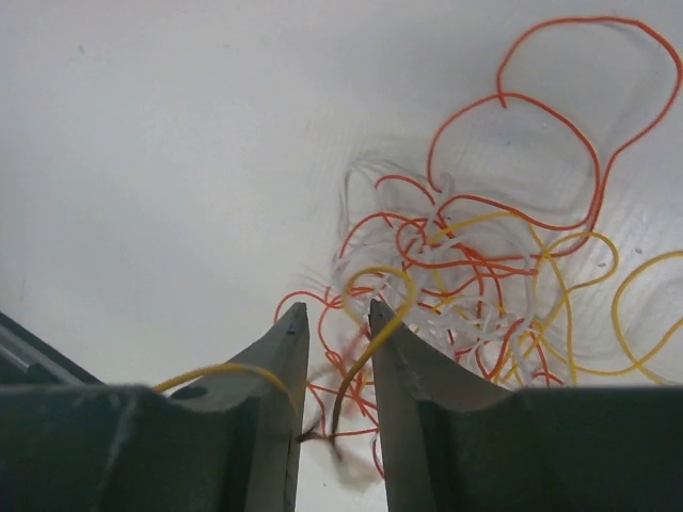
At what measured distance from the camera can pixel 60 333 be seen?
386 mm

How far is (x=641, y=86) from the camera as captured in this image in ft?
0.616

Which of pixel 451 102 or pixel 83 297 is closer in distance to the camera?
pixel 451 102

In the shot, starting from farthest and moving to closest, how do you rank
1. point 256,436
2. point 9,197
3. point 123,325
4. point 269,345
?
1. point 9,197
2. point 123,325
3. point 269,345
4. point 256,436

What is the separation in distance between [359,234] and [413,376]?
0.175m

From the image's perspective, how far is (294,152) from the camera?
26.0 cm

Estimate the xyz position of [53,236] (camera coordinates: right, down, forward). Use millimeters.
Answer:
(-255, -22, 363)

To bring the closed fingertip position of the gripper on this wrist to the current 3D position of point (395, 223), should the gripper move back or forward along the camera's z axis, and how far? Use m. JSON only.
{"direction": "forward", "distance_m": 0.094}

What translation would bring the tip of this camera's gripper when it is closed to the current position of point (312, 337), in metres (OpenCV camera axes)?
(-0.019, 0.033, 0.130)

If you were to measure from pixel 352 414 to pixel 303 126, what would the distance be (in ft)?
0.621

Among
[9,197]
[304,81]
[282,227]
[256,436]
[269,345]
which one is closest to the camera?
[256,436]

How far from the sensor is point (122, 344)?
35.5 centimetres

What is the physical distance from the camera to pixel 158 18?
0.920ft

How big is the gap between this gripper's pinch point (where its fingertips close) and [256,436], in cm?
9.2

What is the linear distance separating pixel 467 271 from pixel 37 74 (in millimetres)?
368

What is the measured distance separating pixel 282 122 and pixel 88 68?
0.175m

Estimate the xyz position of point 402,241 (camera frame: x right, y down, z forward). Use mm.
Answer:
(35, -12, 243)

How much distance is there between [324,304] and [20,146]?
0.310 m

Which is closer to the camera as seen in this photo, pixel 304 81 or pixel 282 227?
pixel 304 81

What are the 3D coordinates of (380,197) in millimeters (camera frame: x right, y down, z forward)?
(22, -37, 244)

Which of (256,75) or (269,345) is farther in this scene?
(256,75)

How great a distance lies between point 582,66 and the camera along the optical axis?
0.640ft

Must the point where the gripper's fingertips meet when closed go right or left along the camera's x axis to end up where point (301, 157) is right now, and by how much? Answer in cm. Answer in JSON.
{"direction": "left", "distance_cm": 2.4}

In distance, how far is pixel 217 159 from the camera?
28.3 centimetres

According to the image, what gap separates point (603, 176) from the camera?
0.200 meters

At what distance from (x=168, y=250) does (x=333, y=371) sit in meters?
0.155

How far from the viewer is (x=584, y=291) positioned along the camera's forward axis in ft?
0.694
